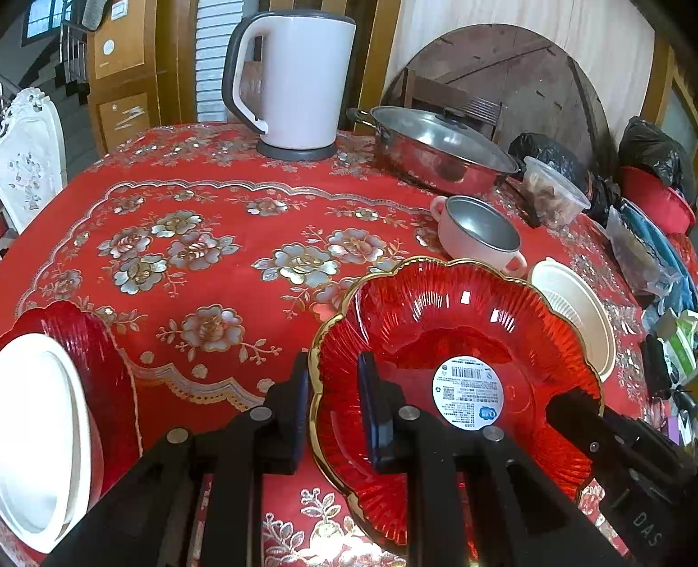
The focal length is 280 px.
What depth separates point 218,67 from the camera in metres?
0.69

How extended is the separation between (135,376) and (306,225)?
0.727 ft

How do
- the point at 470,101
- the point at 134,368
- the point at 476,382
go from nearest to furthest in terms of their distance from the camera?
1. the point at 476,382
2. the point at 134,368
3. the point at 470,101

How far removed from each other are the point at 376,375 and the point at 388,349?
4.5 centimetres

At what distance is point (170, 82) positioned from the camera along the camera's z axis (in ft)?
2.15

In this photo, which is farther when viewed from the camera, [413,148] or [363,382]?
[413,148]

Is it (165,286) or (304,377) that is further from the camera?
(165,286)

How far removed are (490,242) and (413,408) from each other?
30.0 centimetres

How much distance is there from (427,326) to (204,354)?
154 millimetres

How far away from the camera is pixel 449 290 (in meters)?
0.16

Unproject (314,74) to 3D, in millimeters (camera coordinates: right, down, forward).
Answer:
(-44, -294, 308)

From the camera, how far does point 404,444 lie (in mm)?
69

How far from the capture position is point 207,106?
0.81 metres

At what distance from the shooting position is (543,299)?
0.479ft

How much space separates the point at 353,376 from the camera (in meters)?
0.12

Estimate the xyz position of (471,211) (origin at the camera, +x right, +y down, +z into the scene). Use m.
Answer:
(0.156, -0.091, 0.322)

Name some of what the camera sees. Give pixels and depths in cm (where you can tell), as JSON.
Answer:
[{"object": "red glass bowl", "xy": [438, 317]}, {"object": "lidded steel pot", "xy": [438, 146]}, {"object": "cream ribbed plastic bowl", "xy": [577, 308]}, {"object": "white kettle", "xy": [298, 83], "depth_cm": 31.4}, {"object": "white dish", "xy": [32, 421]}]

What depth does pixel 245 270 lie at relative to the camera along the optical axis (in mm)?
237
